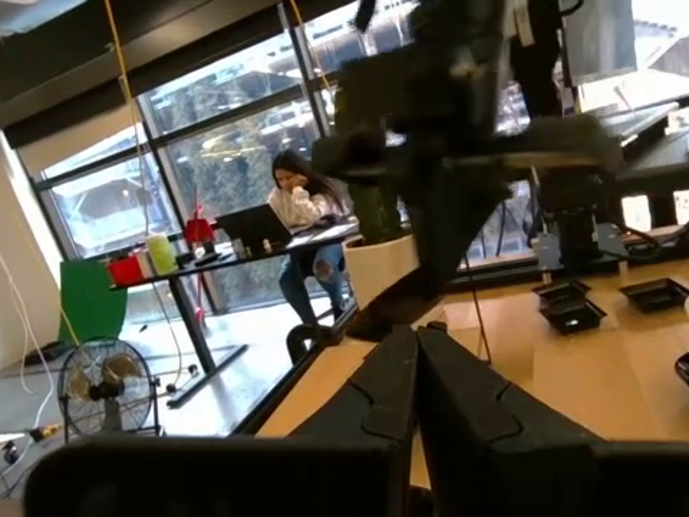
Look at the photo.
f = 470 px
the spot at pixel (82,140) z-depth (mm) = 3852
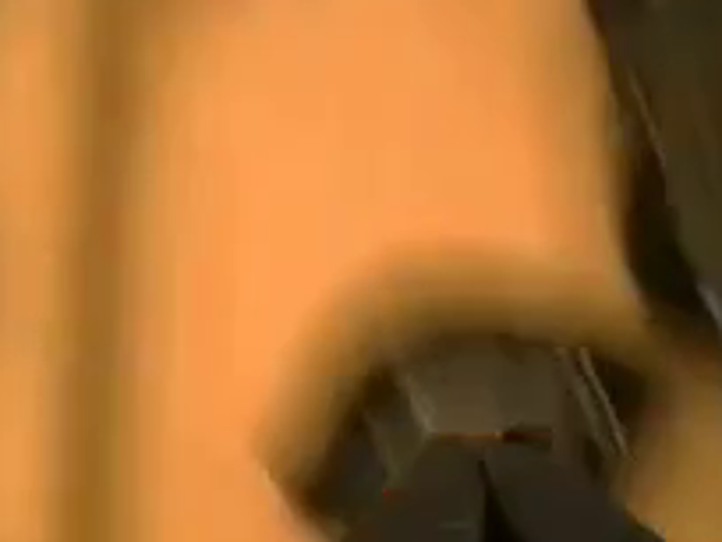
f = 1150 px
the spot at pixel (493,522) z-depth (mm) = 85
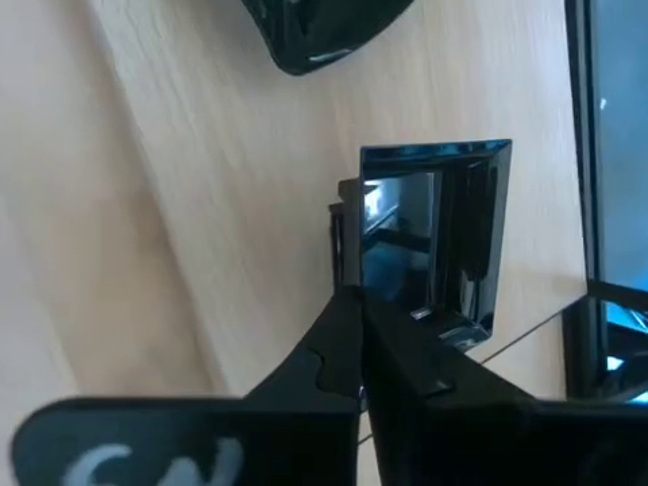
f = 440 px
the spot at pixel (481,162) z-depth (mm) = 138
